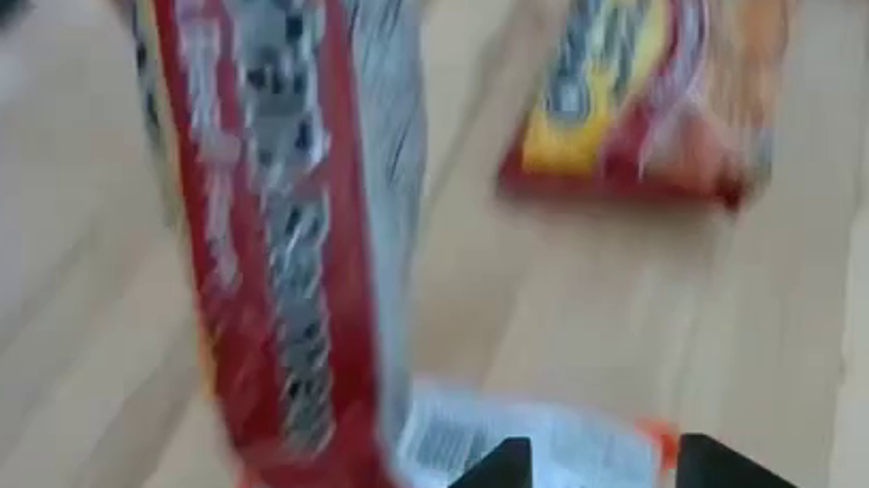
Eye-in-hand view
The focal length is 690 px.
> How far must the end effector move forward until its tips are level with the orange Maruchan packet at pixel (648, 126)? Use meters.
0.209 m.
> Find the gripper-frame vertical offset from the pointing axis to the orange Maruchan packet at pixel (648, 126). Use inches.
Up by 1.6 in.
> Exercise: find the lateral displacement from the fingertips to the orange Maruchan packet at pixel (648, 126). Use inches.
Right by 1.4 in.
